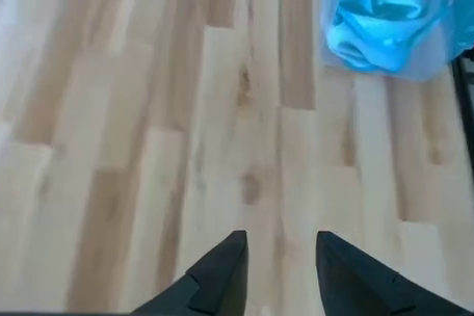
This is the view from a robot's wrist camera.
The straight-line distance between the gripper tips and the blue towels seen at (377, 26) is 32.5 cm.
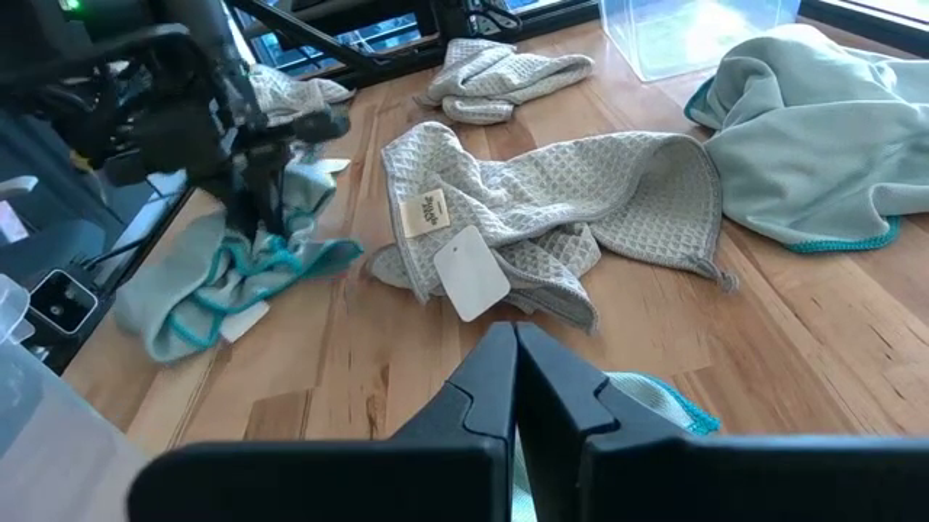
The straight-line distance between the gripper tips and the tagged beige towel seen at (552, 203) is 21.8 cm.
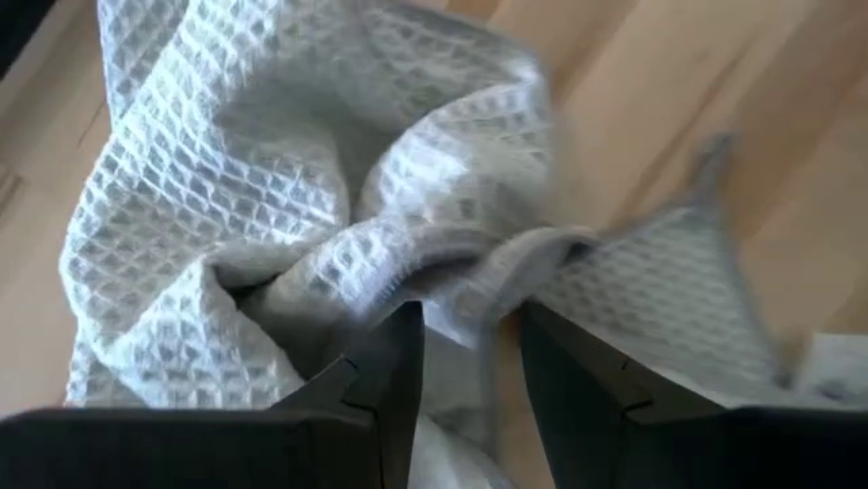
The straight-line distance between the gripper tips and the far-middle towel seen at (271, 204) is 7.9 cm.
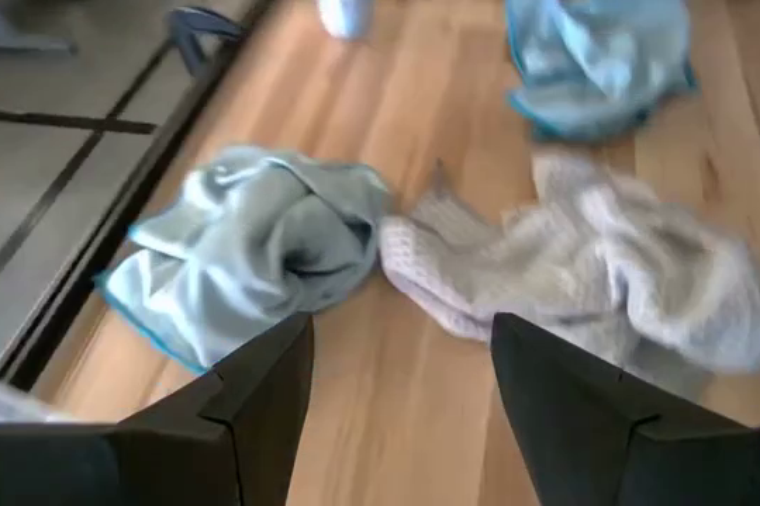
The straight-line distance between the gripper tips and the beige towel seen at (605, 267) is 19.9 cm.
